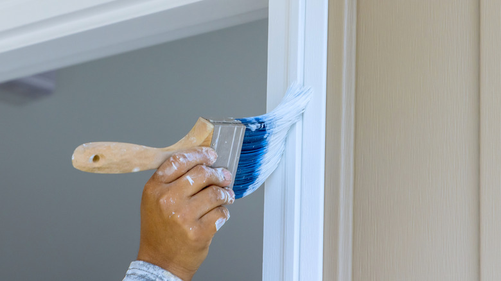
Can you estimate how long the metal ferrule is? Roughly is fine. 73 millimeters
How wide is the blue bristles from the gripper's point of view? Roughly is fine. 64 millimeters
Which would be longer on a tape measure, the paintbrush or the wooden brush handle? The paintbrush
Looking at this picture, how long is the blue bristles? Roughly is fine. 151 millimeters
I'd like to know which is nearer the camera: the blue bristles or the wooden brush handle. The wooden brush handle
